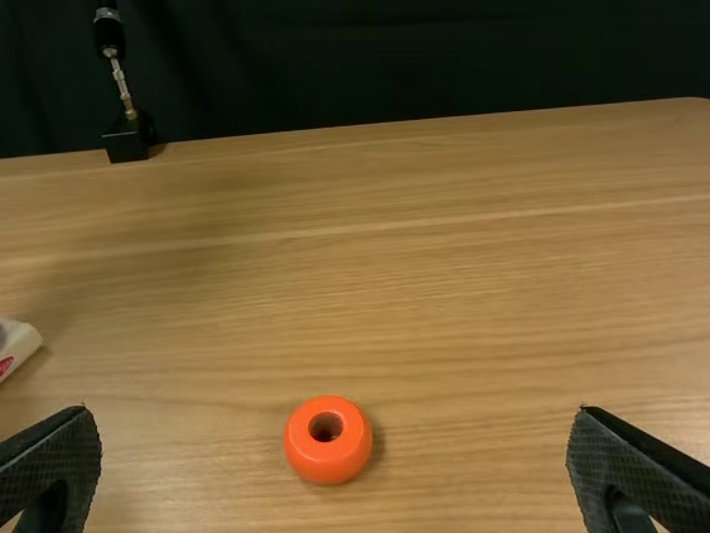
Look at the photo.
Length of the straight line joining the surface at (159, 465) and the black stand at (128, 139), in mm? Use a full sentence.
Taking depth into account, the surface at (159, 465) and the black stand at (128, 139) are 416 millimeters apart.

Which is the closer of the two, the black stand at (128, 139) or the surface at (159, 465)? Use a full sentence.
Looking at the black stand at (128, 139) and the surface at (159, 465), what sits nearer the lens is the surface at (159, 465).

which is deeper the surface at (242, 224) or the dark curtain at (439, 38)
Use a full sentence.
Of the surface at (242, 224) and the dark curtain at (439, 38), the more remote from the camera is the dark curtain at (439, 38).

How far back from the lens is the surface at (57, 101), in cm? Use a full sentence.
Measured from the camera, the surface at (57, 101) is 66 centimeters away.

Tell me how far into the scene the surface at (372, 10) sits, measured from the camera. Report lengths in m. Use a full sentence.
The range from the camera to the surface at (372, 10) is 0.62 meters.

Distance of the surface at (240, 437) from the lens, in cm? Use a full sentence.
The distance from the camera to the surface at (240, 437) is 26 centimeters.

